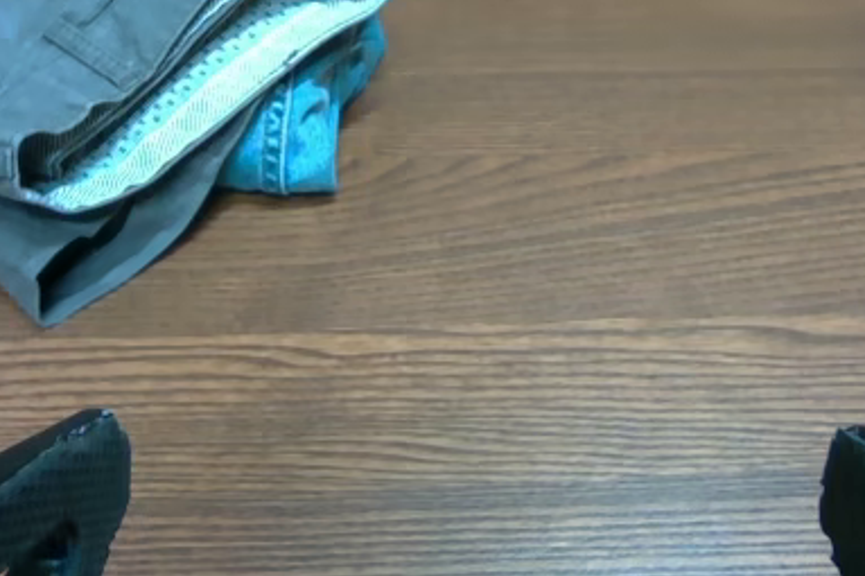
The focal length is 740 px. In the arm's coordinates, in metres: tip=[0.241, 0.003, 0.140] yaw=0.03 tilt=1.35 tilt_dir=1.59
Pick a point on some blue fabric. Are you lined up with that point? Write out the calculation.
Blue fabric: pixel (285, 156)
Spot straight below the gripper: below the picture
Gap right in the picture ≈ -0.093 m
Gap up in the picture ≈ 0.241 m
Picture right, in the arm's axes = (cos(yaw), sin(yaw)) = (cos(0.03), sin(0.03)) = (1.000, 0.030)
Picture up, in the arm's axes = (-sin(yaw), cos(yaw)) = (-0.030, 1.000)
Move = gap right * picture right + gap up * picture up = -0.093 * (1.000, 0.030) + 0.241 * (-0.030, 1.000) = (-0.100, 0.238) m
Goal = tip + move = (0.241, 0.003) + (-0.100, 0.238) = (0.141, 0.241) m
Length of the move = sqrt((-0.100)^2 + 0.238^2) = 0.258 m
Lined up (within 0.02 m)? 0.258 >= 0.02, so no
